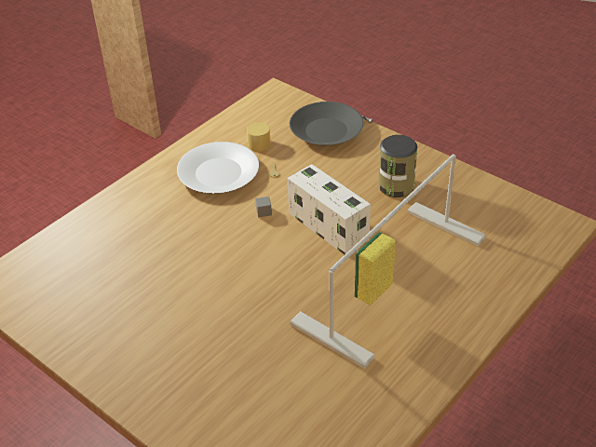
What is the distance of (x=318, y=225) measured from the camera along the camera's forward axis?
1.671 metres

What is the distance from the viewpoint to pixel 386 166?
5.643 feet

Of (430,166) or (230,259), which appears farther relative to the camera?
(430,166)

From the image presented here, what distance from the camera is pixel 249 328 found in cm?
152.0

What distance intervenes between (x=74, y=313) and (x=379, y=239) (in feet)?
1.858

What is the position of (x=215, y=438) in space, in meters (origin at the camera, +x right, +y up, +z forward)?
(-0.129, -0.335, 1.354)

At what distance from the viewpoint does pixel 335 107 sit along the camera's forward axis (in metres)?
1.979

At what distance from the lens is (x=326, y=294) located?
157.4 cm

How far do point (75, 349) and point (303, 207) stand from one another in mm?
503

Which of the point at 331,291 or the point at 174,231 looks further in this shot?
the point at 174,231

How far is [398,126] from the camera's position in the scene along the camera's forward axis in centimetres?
324.3

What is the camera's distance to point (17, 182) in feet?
10.031

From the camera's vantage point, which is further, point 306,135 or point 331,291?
point 306,135

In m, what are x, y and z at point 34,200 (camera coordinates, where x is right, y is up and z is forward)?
(-0.905, 0.079, 2.983)

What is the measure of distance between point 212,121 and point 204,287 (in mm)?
524

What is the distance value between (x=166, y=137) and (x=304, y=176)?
164.9 centimetres

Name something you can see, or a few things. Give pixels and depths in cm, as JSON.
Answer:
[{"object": "box", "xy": [328, 208], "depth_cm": 161.3}, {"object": "can", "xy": [397, 166], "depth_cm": 170.9}]

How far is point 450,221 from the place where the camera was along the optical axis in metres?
1.693
